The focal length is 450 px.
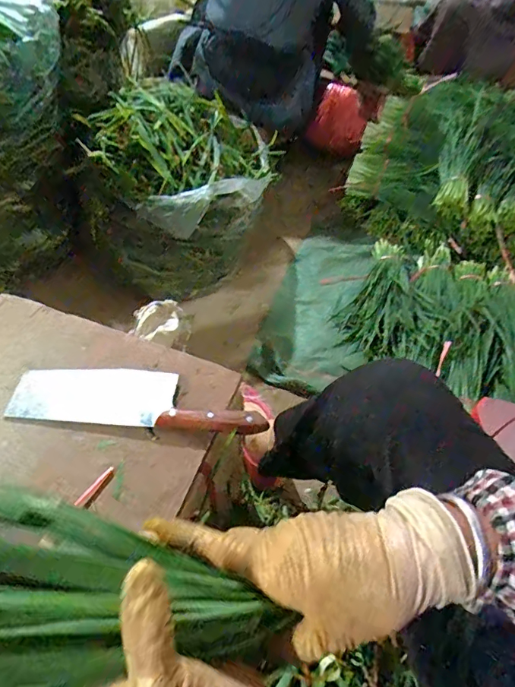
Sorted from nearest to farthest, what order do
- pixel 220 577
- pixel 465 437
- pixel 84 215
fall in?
pixel 220 577 → pixel 465 437 → pixel 84 215

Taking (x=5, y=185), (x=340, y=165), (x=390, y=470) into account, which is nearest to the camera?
(x=390, y=470)

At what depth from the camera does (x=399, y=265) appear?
4.265 ft

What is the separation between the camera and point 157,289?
1.142 m

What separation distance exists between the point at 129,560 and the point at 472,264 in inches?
54.39

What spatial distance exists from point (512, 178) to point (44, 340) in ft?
5.324

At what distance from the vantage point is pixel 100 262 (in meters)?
1.118

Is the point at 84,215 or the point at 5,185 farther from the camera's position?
the point at 84,215

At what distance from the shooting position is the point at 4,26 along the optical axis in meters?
0.874

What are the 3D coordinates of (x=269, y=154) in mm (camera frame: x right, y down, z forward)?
(32, -516, 1217)

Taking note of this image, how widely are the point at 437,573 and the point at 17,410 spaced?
17.44 inches

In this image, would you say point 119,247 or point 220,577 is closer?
point 220,577

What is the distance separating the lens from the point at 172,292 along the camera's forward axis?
1.133 metres

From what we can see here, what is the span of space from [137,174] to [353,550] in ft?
2.980

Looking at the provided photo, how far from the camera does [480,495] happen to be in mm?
281

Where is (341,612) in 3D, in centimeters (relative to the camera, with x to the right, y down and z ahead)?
(4.6, 14.7, 24.3)

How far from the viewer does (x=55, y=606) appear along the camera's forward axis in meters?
0.213

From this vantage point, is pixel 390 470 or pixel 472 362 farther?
pixel 472 362

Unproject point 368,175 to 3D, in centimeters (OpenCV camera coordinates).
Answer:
(36.8, -56.0, 148.3)

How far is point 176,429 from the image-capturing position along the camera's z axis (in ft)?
1.593

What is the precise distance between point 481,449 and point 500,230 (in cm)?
118.8

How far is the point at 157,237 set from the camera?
105.8 centimetres

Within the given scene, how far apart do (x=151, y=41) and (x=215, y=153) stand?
2.042 ft
